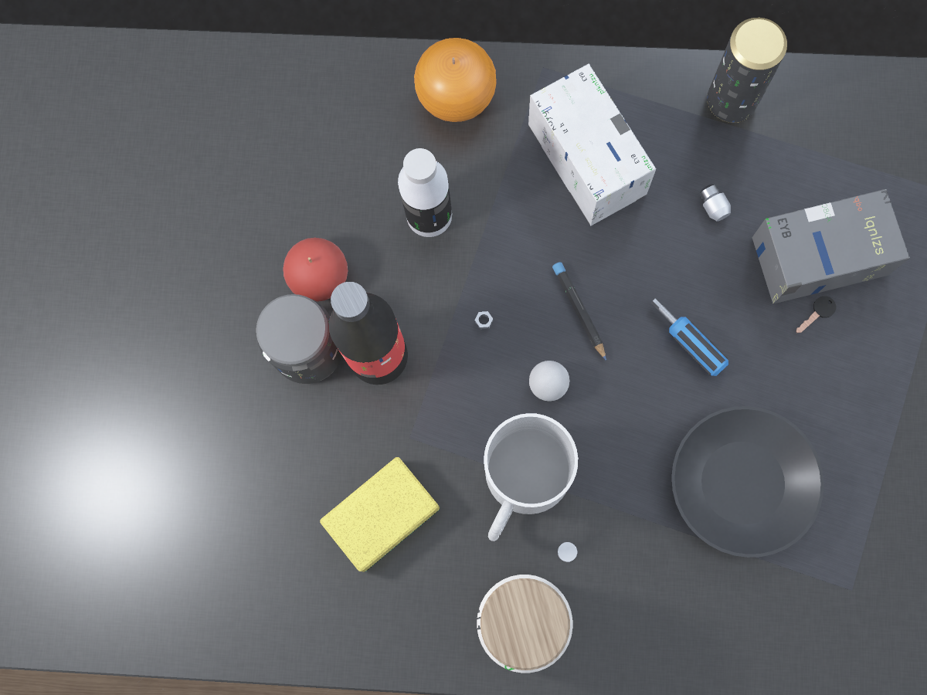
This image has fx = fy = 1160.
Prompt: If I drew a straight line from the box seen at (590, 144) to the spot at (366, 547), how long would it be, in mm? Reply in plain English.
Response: Approximately 444 millimetres.

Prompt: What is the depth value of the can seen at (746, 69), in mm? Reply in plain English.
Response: 1090 millimetres, roughly.

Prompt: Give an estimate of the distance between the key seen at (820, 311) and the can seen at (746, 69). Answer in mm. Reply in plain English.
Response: I'd say 255 millimetres.

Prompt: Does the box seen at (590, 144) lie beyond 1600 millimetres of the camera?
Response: no

